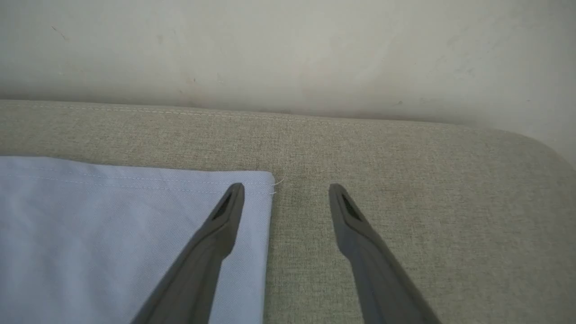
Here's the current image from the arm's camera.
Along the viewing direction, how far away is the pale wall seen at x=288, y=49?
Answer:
Roughly 21.7 cm.
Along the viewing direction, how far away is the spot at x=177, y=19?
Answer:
Roughly 19.1 cm.
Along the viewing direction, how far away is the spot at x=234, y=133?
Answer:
Roughly 21.5 cm.
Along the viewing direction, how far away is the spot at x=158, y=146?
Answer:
Roughly 20.3 cm.
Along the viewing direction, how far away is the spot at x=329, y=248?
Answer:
Roughly 17.2 cm.
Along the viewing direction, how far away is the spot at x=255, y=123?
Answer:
Roughly 22.2 cm.
